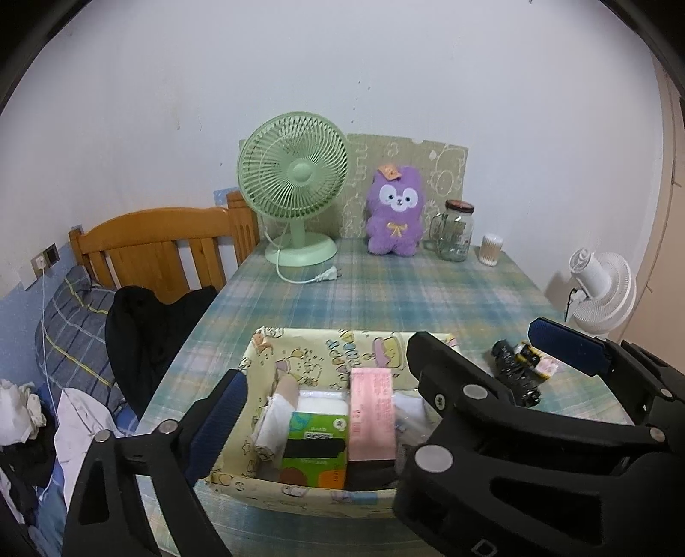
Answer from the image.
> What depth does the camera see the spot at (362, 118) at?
0.533m
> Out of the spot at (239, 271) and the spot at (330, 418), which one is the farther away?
the spot at (239, 271)
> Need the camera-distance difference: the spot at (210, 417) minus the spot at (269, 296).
-0.395m
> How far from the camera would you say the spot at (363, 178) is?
0.622m
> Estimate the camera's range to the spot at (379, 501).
0.123m
